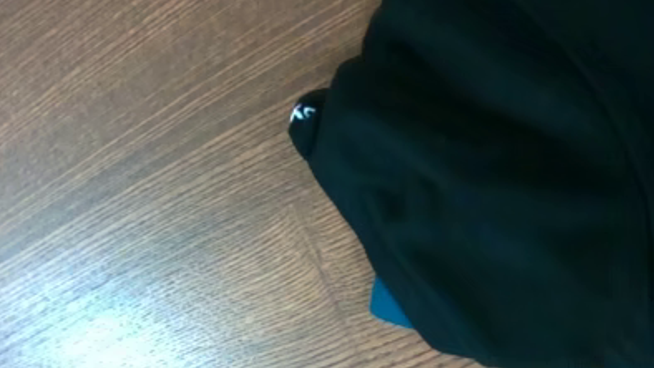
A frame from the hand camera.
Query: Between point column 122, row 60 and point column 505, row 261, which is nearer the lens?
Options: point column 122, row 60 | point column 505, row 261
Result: point column 505, row 261
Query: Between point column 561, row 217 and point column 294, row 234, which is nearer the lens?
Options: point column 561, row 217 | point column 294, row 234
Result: point column 561, row 217
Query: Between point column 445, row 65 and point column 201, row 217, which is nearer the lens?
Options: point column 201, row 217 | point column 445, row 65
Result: point column 445, row 65
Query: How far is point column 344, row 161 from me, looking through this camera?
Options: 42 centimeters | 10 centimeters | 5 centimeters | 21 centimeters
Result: 21 centimeters
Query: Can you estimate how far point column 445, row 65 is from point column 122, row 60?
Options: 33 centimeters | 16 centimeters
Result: 16 centimeters
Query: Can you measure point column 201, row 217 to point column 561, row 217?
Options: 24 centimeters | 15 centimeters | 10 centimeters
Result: 15 centimeters
